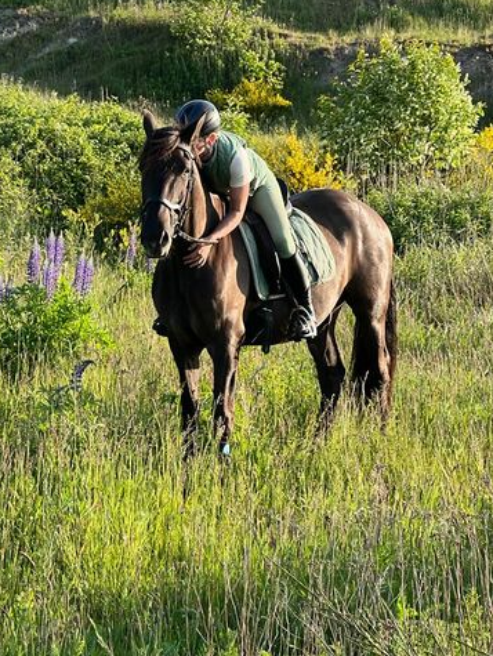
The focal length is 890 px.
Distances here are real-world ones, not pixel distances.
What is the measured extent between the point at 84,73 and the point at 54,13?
524 centimetres

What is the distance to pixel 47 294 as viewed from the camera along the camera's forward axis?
21.6 feet

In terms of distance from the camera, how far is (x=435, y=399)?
20.2ft

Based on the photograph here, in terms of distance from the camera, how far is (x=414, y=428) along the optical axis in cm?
572

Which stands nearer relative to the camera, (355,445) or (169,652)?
(169,652)

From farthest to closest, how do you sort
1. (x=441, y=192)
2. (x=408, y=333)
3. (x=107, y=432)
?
(x=441, y=192) > (x=408, y=333) > (x=107, y=432)

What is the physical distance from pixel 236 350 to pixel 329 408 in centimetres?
102

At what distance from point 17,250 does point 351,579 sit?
711 centimetres

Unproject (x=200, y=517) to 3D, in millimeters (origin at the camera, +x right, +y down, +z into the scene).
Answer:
(-209, 867, 4053)

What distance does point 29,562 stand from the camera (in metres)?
3.81

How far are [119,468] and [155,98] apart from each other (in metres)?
23.1

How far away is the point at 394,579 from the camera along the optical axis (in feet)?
12.4

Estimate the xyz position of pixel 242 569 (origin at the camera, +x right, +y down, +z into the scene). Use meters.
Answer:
(-0.02, 1.00, 3.66)

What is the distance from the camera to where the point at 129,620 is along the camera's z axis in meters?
3.26

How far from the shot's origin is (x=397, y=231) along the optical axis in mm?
11992

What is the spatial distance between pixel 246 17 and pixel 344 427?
26826 millimetres

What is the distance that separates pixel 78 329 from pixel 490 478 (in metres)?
3.21

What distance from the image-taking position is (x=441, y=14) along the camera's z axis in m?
30.9

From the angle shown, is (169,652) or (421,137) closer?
(169,652)

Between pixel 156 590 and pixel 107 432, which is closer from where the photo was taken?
pixel 156 590

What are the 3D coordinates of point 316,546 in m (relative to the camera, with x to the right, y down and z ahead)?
(0.28, 0.87, 3.56)

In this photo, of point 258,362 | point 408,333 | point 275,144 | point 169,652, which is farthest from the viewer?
point 275,144

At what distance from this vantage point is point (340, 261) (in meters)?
6.11
